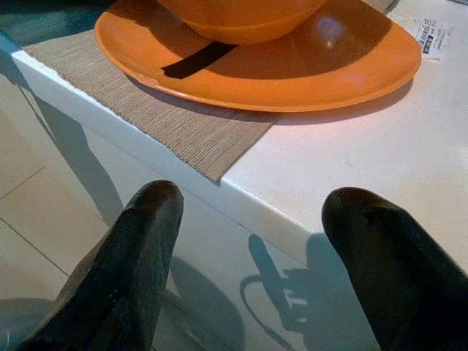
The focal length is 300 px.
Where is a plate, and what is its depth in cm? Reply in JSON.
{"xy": [348, 56], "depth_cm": 21.7}
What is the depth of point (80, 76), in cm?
20.1
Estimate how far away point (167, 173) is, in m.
0.191
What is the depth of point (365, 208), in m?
0.081
